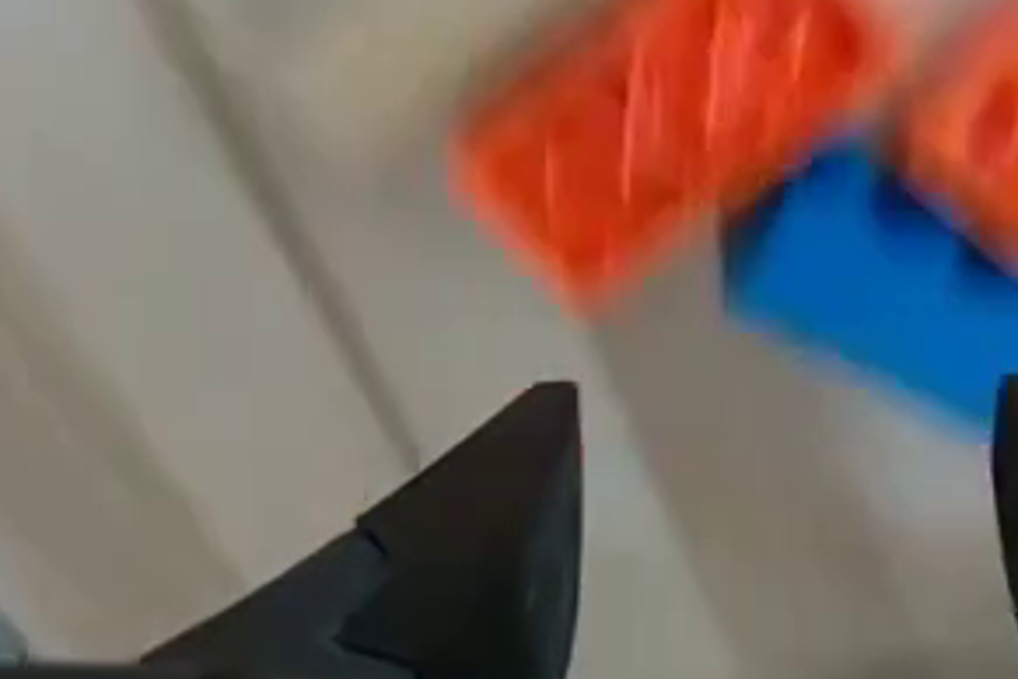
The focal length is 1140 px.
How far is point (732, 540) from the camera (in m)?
0.233
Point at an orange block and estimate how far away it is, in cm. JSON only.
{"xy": [694, 92], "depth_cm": 16.9}
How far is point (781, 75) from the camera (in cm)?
16.7
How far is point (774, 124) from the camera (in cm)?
17.1
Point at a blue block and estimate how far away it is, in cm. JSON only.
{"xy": [858, 274], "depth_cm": 17.5}
